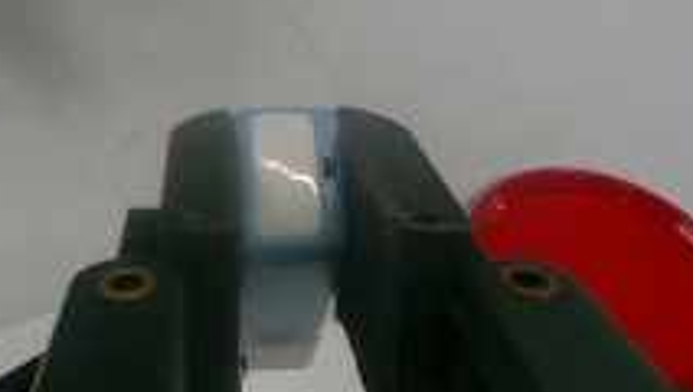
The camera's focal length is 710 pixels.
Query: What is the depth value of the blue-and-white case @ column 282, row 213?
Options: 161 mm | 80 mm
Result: 80 mm
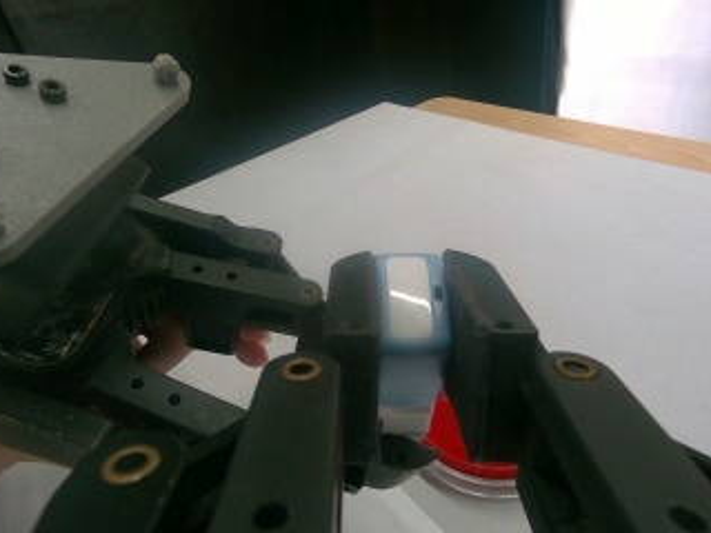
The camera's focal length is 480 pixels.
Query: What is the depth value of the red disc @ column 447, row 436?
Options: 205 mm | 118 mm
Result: 205 mm
